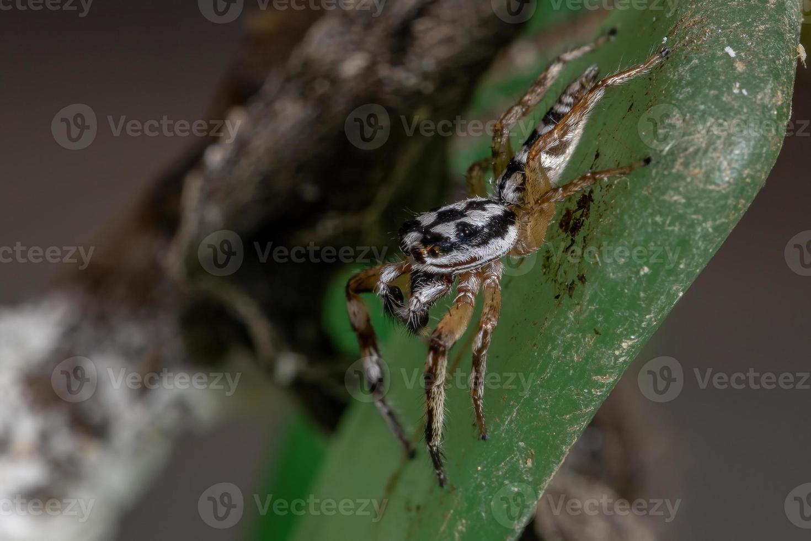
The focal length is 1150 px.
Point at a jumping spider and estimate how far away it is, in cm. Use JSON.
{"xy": [483, 241], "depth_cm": 3.5}
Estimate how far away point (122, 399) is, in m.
0.043
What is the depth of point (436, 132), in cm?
4.1
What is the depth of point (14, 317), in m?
0.043
